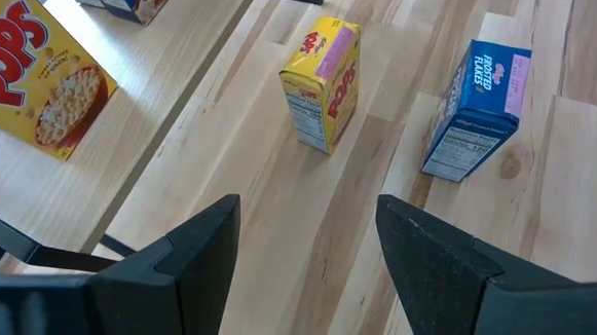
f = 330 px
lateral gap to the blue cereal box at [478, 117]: Right: 13 cm
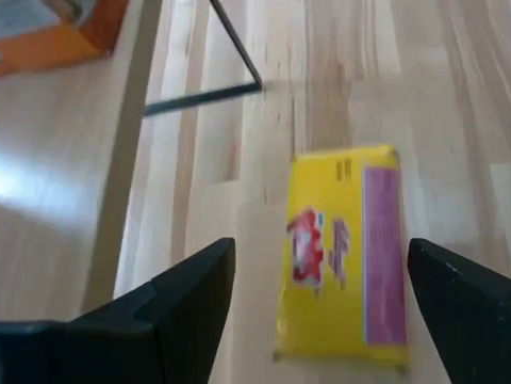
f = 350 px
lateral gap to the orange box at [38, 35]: Left: 10 cm
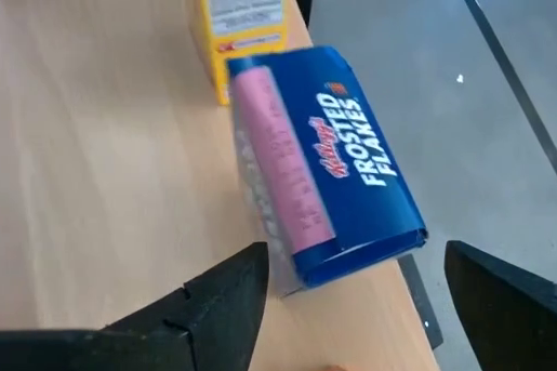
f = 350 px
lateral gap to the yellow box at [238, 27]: Left: 5 cm
